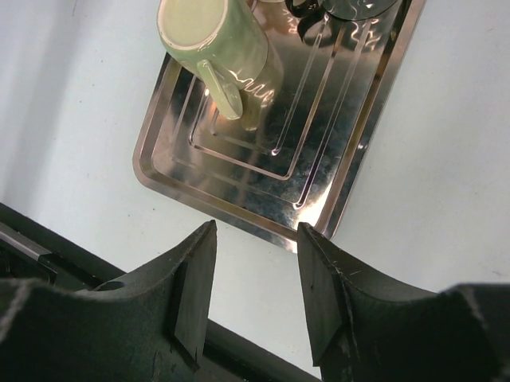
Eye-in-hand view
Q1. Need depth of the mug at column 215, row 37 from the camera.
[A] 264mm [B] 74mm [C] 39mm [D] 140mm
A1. [A] 264mm

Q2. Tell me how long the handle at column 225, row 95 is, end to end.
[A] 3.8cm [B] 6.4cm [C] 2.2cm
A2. [B] 6.4cm

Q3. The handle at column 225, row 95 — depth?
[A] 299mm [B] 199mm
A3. [A] 299mm

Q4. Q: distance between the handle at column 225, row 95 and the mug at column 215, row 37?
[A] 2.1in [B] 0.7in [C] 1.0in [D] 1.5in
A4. [A] 2.1in

